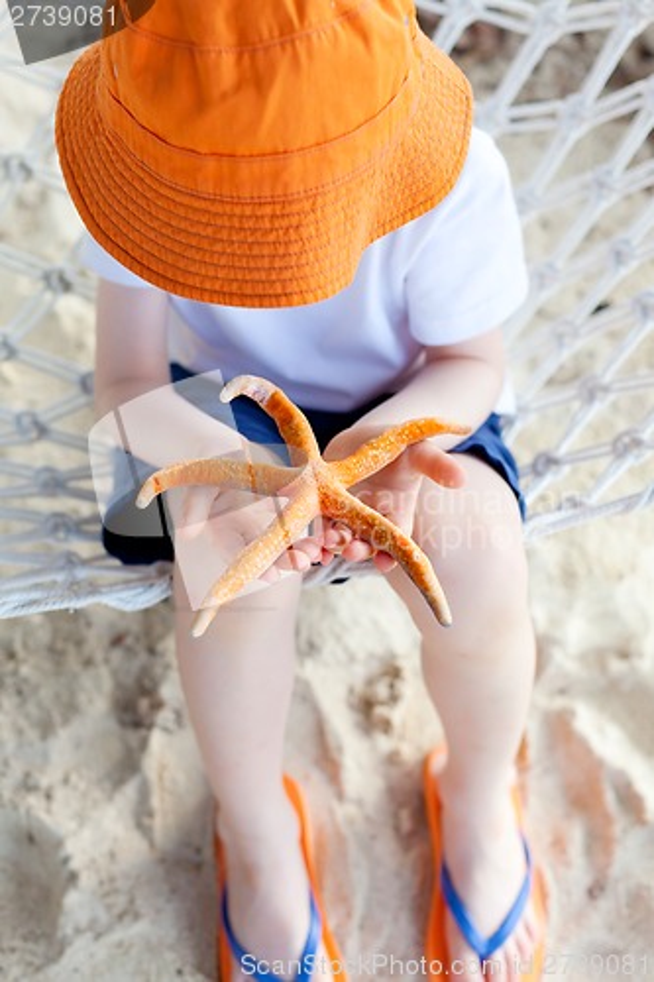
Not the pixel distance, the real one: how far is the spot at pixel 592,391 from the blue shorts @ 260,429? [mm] 261
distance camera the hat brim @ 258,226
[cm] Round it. 97
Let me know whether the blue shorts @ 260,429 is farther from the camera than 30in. yep
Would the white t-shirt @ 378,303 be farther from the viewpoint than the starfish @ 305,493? yep
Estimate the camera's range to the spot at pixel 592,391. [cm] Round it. 130
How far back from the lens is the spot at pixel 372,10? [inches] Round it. 36
